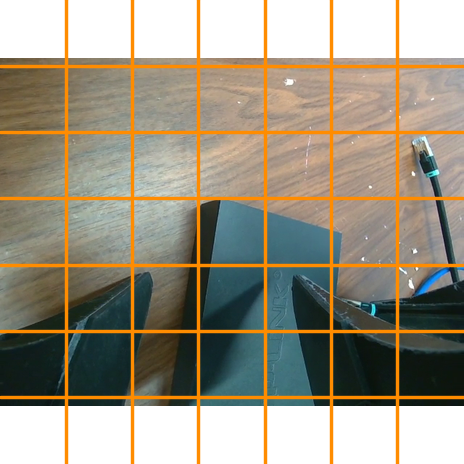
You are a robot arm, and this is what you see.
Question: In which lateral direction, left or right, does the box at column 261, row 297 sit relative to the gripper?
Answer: With respect to the fingers, the box at column 261, row 297 is located on the right.

